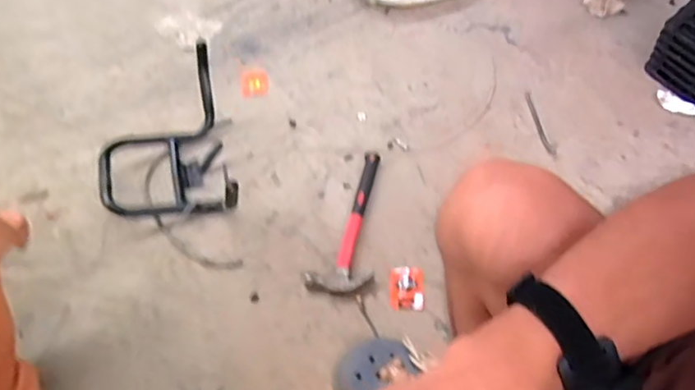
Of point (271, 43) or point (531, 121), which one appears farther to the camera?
point (271, 43)

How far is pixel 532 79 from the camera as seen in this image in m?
1.071

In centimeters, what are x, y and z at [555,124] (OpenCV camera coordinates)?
(41.5, -14.1, 98.8)

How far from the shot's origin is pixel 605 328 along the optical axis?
28.4 centimetres

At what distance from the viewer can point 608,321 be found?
0.284 metres

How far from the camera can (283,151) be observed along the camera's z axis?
3.126 ft

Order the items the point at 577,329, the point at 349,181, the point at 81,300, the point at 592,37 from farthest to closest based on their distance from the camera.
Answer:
the point at 592,37 > the point at 349,181 > the point at 81,300 > the point at 577,329

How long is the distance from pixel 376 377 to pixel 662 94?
82.5cm

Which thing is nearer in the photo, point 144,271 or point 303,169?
point 144,271

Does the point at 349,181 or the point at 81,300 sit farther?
the point at 349,181

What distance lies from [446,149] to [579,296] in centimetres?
67.1

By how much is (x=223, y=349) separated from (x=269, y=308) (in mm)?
81

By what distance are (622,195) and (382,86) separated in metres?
0.504

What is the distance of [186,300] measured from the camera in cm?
81.3

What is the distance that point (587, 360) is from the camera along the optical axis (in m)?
0.281

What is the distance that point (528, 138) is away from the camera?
964 mm

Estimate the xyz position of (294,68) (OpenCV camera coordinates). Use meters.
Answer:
(-0.109, -0.269, 1.107)

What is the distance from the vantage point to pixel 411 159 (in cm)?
94.3

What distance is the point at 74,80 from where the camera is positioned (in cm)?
110.9

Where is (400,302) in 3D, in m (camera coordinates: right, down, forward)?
(0.082, 0.162, 0.793)

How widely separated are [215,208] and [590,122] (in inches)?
28.66

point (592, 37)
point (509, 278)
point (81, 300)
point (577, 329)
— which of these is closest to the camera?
point (577, 329)

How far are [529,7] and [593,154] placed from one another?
46.0 centimetres
